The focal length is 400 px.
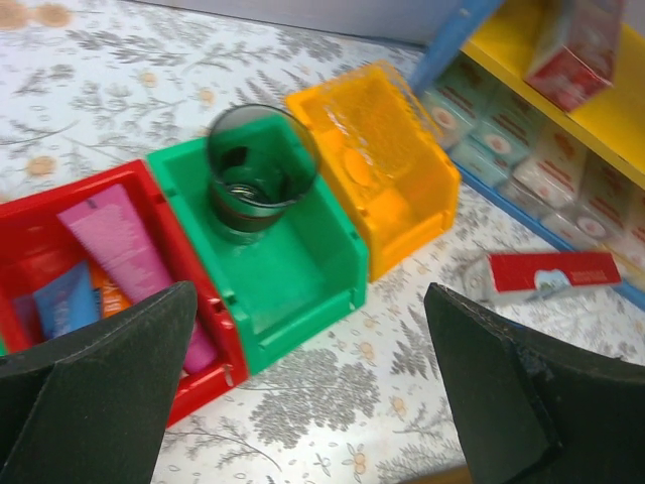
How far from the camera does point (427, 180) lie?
404mm

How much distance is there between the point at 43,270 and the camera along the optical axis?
0.30 m

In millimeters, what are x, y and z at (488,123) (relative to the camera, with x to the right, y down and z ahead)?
(190, -134, 430)

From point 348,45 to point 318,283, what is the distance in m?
0.31

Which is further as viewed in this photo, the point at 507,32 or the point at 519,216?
the point at 519,216

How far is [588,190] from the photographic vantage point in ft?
1.48

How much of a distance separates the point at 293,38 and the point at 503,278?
1.186ft

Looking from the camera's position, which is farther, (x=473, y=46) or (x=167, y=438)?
(x=473, y=46)

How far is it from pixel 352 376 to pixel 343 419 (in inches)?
1.51

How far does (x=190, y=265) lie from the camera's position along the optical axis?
0.27 meters

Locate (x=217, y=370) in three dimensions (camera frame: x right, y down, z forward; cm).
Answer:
(-7.1, 9.1, 28.9)

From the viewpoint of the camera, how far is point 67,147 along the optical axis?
34.6 cm

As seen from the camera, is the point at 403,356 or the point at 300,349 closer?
the point at 300,349

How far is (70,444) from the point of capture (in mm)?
74

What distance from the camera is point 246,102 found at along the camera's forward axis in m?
0.42

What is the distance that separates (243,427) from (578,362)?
29.9 cm

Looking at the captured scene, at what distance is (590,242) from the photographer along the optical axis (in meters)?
0.47

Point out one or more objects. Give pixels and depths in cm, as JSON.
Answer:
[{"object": "green bin", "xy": [302, 256], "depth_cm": 38.2}, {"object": "red bin", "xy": [30, 217], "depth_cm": 25.9}, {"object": "pink toothpaste tube", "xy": [122, 252], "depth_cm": 27.9}, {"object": "yellow bin", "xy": [387, 161], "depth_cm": 42.4}]
